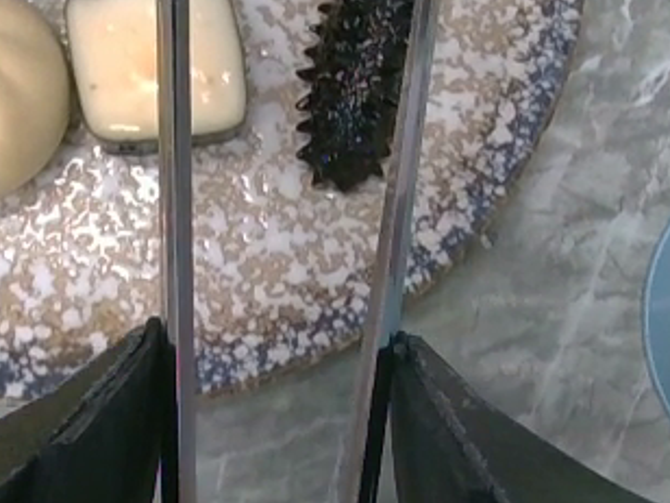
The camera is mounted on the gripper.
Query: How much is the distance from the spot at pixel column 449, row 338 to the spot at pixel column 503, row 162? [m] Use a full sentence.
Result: The direct distance between the spot at pixel column 449, row 338 and the spot at pixel column 503, row 162 works out to 0.054 m.
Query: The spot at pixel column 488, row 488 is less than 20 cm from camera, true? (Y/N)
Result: Y.
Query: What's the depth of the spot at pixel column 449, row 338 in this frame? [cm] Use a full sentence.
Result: The estimated depth of the spot at pixel column 449, row 338 from the camera is 25.3 cm.
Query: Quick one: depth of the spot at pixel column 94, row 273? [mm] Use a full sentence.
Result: The camera sees the spot at pixel column 94, row 273 at a depth of 225 mm.
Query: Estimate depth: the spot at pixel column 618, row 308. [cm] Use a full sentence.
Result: The spot at pixel column 618, row 308 sits 26.3 cm from the camera.
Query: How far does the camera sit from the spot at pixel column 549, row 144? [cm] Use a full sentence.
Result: Relative to the camera, the spot at pixel column 549, row 144 sits at a depth of 26.4 cm.
